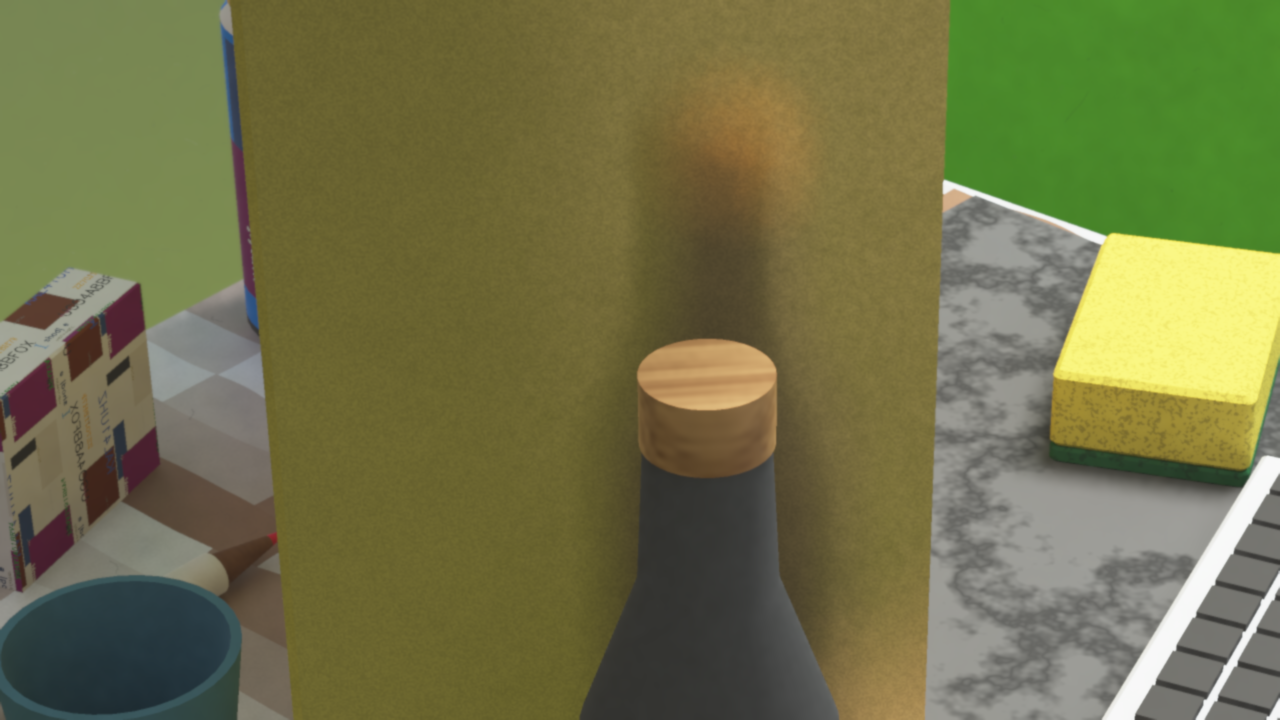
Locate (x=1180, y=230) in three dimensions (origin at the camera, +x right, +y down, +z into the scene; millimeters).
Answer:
(254, -61, 1512)

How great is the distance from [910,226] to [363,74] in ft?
0.424

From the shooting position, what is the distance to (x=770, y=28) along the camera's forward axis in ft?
2.343

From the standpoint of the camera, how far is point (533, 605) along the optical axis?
0.797 metres

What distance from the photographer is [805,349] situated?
29.74 inches

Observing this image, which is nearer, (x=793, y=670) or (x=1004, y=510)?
(x=793, y=670)

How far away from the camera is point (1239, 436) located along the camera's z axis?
3.477 feet

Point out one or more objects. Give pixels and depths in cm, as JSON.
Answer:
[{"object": "sponge", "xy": [1169, 361], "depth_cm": 107.4}]

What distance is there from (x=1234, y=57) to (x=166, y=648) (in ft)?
2.343

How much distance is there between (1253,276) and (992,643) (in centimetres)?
20.1

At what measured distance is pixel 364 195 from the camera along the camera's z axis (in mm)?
741

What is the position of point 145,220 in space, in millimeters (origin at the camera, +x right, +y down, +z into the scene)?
(-397, -112, 2585)

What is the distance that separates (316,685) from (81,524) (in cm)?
26.5

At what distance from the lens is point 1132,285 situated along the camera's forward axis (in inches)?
44.04

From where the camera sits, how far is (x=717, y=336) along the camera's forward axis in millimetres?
755

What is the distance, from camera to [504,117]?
2.391 feet

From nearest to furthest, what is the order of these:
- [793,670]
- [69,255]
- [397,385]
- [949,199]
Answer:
[793,670] < [397,385] < [949,199] < [69,255]
